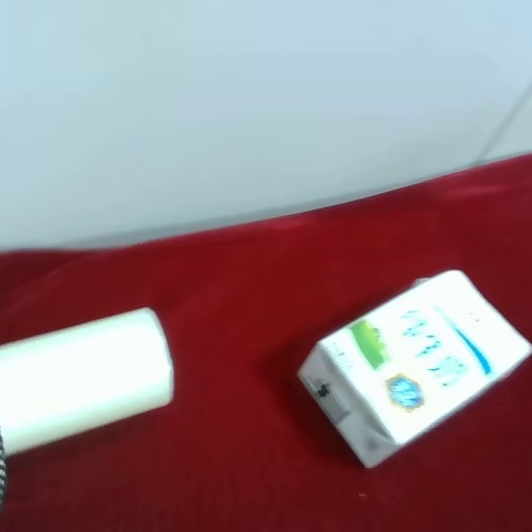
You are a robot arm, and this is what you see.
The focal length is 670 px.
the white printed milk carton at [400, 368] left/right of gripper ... right
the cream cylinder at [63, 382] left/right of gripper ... left
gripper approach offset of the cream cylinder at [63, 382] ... 15.5 cm
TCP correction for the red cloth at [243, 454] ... left 0.5 cm / down 15.2 cm
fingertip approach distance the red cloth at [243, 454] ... 17.8 cm
